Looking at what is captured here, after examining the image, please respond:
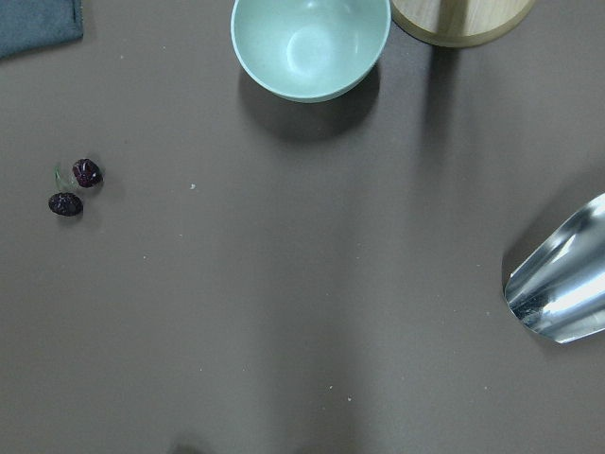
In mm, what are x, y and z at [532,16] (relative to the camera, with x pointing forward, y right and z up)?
(392, 206, 188)

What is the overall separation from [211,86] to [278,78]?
7.5cm

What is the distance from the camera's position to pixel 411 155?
1.306 feet

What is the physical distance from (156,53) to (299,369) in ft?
1.116

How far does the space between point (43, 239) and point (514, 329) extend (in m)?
0.457

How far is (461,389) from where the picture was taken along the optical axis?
377mm

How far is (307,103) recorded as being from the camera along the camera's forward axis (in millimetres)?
416

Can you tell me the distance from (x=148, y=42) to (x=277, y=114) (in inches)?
6.17

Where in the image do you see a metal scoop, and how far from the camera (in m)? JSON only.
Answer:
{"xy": [561, 293], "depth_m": 0.359}

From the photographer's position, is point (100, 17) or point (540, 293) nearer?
point (540, 293)

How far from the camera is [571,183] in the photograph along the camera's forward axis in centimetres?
37.7

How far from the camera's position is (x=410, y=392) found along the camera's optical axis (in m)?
0.382

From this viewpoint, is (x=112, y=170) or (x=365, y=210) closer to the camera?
(x=365, y=210)

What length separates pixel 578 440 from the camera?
0.361 metres

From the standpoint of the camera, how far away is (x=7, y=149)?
45.8 cm

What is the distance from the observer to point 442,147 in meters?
0.395

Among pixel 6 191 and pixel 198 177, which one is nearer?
pixel 198 177

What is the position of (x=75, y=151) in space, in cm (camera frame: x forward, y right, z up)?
(44.6, -23.3, 7.5)
